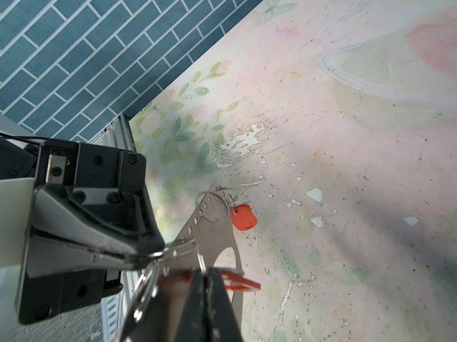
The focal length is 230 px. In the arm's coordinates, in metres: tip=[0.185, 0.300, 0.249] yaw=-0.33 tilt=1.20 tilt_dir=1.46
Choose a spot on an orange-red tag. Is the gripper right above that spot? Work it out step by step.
Orange-red tag: pixel (245, 222)
Spot straight below the gripper: (306, 319)
Error right in the image ≈ -0.055 m
Error up in the image ≈ 0.115 m
Image right, in the arm's axes = (cos(yaw), sin(yaw)) = (cos(-0.33), sin(-0.33)) = (0.946, -0.324)
Image up, in the arm's axes = (-sin(yaw), cos(yaw)) = (0.324, 0.946)
Move = error right × image right + error up × image up = -0.055 × (0.946, -0.324) + 0.115 × (0.324, 0.946) = (-0.015, 0.127) m
New position = tip + move = (0.185, 0.300) + (-0.015, 0.127) = (0.170, 0.427) m
Length of the move = √((-0.015)² + 0.127²) = 0.128 m
Lined up (within 0.02 m)? 0.128 ≥ 0.02, so no
